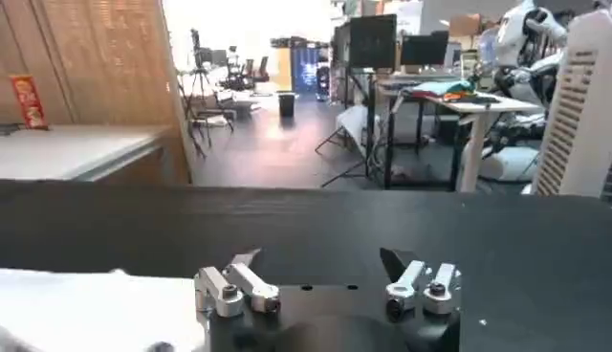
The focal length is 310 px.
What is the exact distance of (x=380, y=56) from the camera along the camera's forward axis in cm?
239.2

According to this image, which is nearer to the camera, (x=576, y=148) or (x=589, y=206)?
(x=589, y=206)

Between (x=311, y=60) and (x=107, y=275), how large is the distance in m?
6.190

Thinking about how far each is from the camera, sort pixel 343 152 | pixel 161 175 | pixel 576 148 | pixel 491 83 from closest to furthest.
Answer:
pixel 576 148 → pixel 161 175 → pixel 491 83 → pixel 343 152

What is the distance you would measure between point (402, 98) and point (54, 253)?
1980 millimetres

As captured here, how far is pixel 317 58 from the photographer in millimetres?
6060

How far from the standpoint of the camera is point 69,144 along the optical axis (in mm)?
1085

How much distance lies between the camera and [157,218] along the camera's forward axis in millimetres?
562

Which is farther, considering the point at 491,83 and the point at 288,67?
the point at 288,67

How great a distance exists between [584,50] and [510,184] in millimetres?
1838

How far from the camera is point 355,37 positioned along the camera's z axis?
2.431m

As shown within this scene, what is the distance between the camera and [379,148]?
293.1 centimetres

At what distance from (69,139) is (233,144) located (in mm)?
2812

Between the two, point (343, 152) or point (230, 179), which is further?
point (343, 152)

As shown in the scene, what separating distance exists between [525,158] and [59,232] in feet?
9.878

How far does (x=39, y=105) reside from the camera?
138.7cm

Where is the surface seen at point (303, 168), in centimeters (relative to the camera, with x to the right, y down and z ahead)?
(-4.5, -11.6, 315.0)

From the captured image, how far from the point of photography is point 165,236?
505 millimetres

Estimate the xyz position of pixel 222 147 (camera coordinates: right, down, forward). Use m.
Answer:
(-1.068, -0.405, 3.886)

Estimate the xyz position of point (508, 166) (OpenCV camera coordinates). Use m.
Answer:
(1.609, -0.108, 2.484)

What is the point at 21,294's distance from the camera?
0.366 meters

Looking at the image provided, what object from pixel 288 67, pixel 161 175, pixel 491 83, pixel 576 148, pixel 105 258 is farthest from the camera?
pixel 288 67

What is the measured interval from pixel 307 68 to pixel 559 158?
5.543 metres
